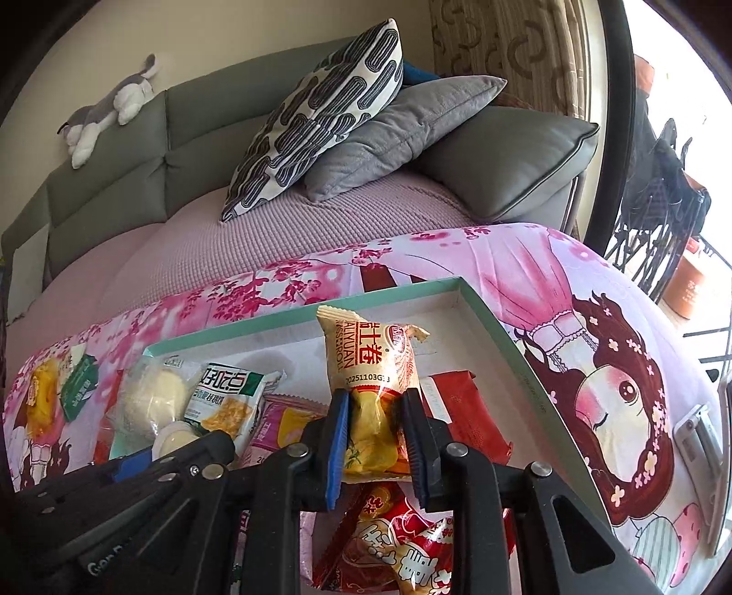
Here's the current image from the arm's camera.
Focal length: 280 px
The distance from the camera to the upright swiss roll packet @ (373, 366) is 12.5 centimeters.
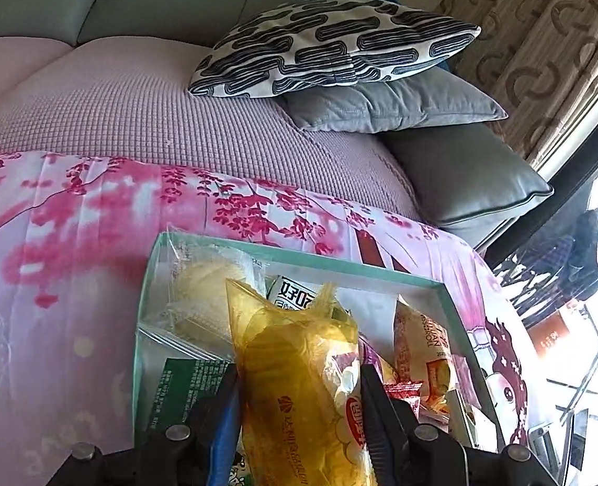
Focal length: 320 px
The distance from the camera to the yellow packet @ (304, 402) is 8.7 centimeters.
